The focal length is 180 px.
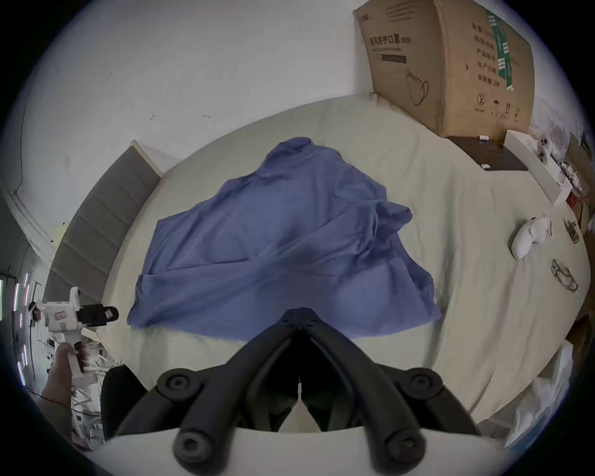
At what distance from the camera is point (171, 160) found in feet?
3.18

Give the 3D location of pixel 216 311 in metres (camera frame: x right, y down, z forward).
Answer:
(-0.134, 0.121, 0.256)

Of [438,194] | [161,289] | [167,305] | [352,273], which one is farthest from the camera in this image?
[161,289]

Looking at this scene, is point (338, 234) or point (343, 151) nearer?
point (338, 234)

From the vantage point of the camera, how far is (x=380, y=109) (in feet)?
1.64

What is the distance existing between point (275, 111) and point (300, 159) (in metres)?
0.68

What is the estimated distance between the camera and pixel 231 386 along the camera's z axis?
4.2 cm

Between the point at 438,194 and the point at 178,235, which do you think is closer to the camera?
the point at 438,194

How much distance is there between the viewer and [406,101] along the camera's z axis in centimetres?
42.4

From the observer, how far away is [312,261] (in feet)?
0.79

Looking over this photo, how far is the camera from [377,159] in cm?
33.8

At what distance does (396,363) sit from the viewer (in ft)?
0.49

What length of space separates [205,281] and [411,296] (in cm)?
32.3

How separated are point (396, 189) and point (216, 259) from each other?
14.39 inches

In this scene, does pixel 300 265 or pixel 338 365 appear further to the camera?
pixel 300 265

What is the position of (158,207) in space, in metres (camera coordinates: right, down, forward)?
(-0.641, -0.144, 0.638)

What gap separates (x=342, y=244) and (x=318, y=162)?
199 mm

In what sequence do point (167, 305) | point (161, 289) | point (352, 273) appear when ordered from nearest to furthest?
point (352, 273)
point (167, 305)
point (161, 289)

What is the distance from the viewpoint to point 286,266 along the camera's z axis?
251 mm

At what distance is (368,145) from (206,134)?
3.169 feet

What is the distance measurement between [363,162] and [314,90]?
0.70m

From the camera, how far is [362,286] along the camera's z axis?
0.21 metres

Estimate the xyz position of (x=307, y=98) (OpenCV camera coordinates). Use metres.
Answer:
(0.052, -0.737, 0.733)
